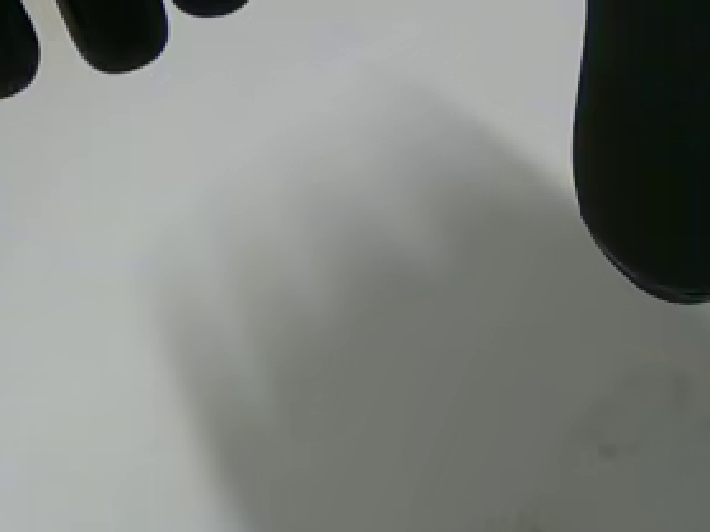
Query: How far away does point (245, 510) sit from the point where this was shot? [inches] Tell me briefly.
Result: Roughly 7.9 inches from the viewpoint.
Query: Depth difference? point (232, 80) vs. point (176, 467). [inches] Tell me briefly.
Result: I'd say 4.8 inches.
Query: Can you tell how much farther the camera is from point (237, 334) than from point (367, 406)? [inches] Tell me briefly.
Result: It's 1.5 inches deeper.
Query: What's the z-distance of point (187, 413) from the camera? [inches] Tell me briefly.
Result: It's about 9.0 inches away.
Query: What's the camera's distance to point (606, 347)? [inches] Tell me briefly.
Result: I'd say 7.0 inches.
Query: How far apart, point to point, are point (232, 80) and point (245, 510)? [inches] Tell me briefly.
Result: Looks like 7.2 inches.
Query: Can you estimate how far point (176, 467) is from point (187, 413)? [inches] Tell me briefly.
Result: About 0.5 inches.
